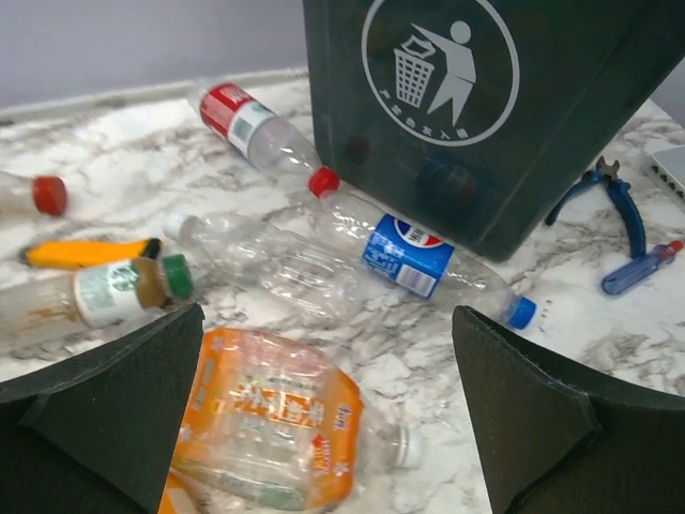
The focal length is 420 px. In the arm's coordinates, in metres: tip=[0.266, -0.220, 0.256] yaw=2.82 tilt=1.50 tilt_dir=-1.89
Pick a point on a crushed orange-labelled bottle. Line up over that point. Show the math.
Crushed orange-labelled bottle: pixel (282, 433)
Where the gripper would land: (317, 442)
Error right in the picture ≈ -0.026 m
Error up in the picture ≈ 0.006 m
Picture right, in the arm's axes = (cos(yaw), sin(yaw)) = (cos(2.82), sin(2.82)) = (-0.949, 0.316)
Picture up, in the arm's axes = (-sin(yaw), cos(yaw)) = (-0.316, -0.949)
Move = error right * picture right + error up * picture up = -0.026 * (-0.949, 0.316) + 0.006 * (-0.316, -0.949) = (0.023, -0.014) m
Target = tip + move = (0.266, -0.220) + (0.023, -0.014) = (0.289, -0.234) m
Length of the move = sqrt(0.023^2 + (-0.014)^2) = 0.027 m
Lined up already (within 0.02 m)? 0.027 >= 0.02, so no
